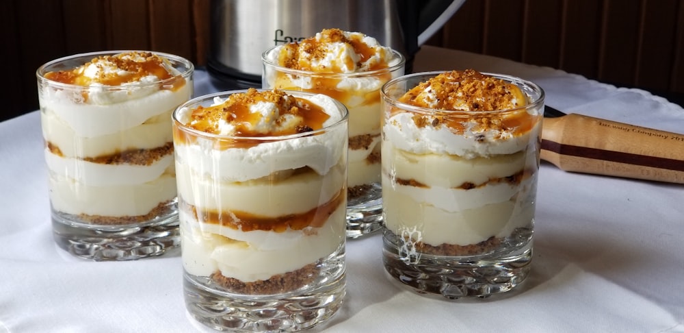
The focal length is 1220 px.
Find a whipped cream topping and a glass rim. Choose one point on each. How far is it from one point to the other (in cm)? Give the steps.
Whipped cream topping: pixel (258, 125), depth ≈ 51.0 cm
Glass rim: pixel (256, 138), depth ≈ 49.9 cm
Difference in the image plane ≈ 0.6 cm
Depth difference = 51.0 - 49.9 = 1.1 cm
Straight-line distance = sqrt(difference in the image plane^2 + depth difference^2) = sqrt(0.6^2 + 1.1^2) = 1.3 cm
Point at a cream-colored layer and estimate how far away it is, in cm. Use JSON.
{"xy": [259, 192], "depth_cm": 50.6}
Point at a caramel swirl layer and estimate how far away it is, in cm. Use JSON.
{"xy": [268, 222], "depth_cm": 51.2}
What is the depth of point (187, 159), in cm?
51.6
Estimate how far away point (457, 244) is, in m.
0.552
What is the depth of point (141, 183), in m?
0.587
